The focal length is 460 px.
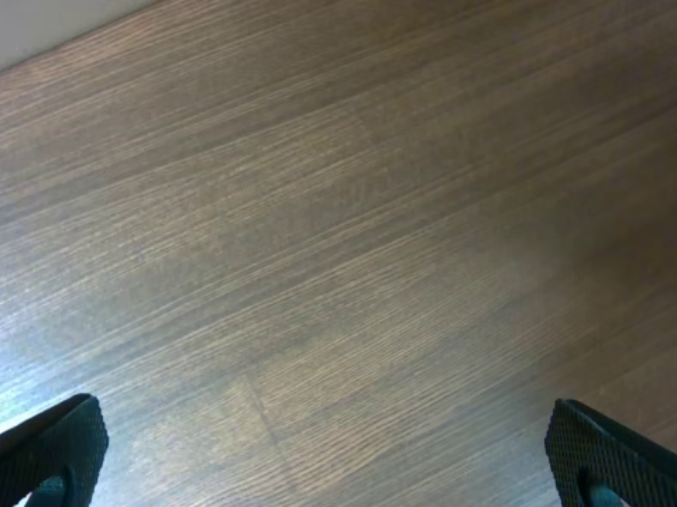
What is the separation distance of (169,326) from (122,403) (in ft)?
0.210

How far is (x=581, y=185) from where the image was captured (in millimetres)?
384

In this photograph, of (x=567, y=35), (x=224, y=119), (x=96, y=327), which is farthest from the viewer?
(x=567, y=35)

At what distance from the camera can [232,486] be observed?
1.075 feet

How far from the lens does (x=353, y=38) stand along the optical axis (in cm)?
37.5

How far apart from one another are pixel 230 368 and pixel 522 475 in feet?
0.778

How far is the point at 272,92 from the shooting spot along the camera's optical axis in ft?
1.189

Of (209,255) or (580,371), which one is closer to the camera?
(209,255)

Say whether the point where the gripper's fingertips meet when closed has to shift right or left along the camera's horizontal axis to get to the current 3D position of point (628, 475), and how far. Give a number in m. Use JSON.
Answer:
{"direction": "right", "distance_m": 0.048}

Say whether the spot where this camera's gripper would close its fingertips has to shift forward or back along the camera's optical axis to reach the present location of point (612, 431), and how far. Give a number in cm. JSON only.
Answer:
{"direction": "back", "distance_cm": 1.8}

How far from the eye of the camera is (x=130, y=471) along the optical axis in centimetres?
32.1

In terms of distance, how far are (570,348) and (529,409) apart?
59 millimetres

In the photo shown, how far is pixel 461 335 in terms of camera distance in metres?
0.358

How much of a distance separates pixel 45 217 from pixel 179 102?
5.23 inches

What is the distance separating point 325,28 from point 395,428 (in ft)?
1.058

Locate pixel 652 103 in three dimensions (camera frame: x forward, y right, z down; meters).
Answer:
(0.400, 0.272, -0.131)

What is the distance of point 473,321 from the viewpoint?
0.361m

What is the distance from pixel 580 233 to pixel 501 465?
0.196 metres

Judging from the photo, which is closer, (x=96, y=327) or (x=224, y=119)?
(x=96, y=327)

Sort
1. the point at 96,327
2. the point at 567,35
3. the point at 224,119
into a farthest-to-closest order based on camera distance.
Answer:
the point at 567,35, the point at 224,119, the point at 96,327

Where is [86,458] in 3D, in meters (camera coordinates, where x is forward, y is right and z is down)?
(0.087, -0.049, 0.040)

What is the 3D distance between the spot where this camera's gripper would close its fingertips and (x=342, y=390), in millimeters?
258

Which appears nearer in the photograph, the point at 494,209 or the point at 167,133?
the point at 167,133

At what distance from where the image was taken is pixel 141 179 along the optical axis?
1.128 ft

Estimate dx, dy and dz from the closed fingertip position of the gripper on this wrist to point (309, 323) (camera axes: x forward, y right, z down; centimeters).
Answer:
(25.1, -2.0, 1.8)

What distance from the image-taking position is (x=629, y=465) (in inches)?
2.80

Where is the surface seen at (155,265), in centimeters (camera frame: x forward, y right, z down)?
(33.8, -13.7, 0.9)
